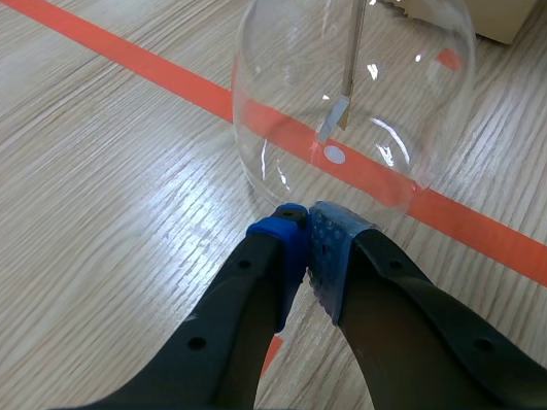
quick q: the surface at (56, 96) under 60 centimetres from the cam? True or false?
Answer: True.
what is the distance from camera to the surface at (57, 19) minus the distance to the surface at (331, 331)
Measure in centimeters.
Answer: 12.0
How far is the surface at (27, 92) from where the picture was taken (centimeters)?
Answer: 23.7
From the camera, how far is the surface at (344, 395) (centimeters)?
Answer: 14.5
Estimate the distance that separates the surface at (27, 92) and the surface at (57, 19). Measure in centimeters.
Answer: 7.4
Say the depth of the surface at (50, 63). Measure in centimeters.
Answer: 25.1
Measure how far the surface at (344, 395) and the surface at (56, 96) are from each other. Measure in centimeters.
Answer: 22.0
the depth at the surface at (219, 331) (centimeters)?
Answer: 8.3
